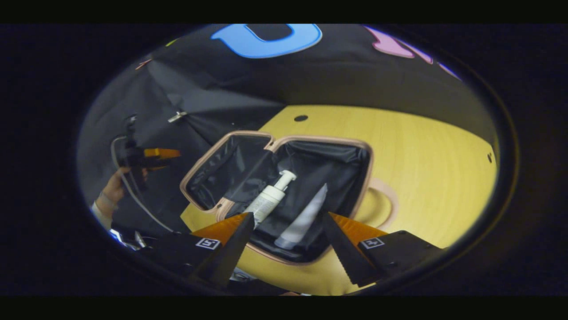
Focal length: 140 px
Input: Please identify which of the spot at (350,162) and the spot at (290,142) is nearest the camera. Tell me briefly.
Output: Should be the spot at (350,162).
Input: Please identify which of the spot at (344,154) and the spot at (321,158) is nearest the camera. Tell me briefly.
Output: Should be the spot at (344,154).
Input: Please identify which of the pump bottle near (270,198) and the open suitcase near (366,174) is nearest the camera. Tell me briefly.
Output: Should be the open suitcase.
